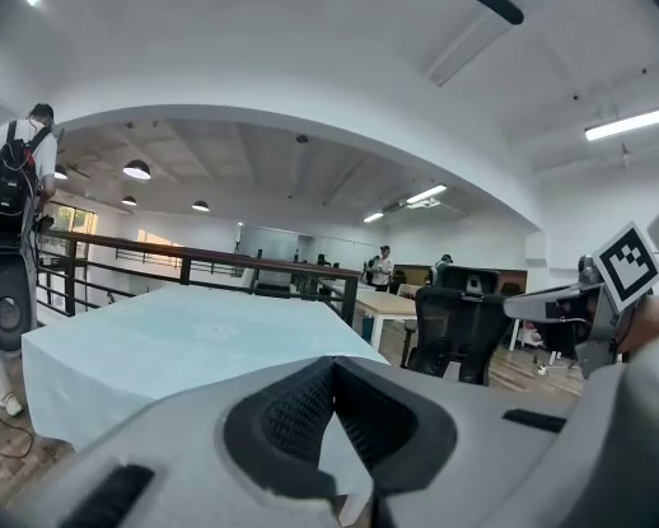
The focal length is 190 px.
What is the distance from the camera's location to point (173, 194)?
5.03m

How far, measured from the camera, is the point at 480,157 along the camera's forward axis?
1833 mm

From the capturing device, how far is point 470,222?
4.05 metres

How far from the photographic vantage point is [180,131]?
3067mm

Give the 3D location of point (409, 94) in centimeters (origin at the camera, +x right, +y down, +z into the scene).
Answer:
(86.9, -184.6, 158.2)

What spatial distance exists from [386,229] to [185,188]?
6.89 meters

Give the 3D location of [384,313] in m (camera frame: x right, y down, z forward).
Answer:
(0.415, 0.374, 1.382)

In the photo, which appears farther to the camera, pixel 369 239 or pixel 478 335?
pixel 369 239

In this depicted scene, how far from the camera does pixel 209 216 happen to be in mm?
5357

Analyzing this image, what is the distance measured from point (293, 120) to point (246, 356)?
1648 mm

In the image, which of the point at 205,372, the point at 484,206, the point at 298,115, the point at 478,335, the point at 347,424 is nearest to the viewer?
the point at 347,424

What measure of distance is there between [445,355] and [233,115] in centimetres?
225.9

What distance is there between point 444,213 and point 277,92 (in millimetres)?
5193

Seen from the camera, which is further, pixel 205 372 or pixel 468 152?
pixel 468 152

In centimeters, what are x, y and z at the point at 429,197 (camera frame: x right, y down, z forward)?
(222.3, -147.2, 384.8)

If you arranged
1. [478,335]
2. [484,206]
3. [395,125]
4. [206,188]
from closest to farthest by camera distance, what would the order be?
[478,335]
[395,125]
[484,206]
[206,188]

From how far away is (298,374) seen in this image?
8.2cm

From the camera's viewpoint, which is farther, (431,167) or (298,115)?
(431,167)

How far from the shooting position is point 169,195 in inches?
196.69

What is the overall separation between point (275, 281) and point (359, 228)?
11.487 feet

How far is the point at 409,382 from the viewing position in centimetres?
7.1

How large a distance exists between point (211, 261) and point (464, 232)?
518.8 centimetres

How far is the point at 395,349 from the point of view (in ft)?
8.11
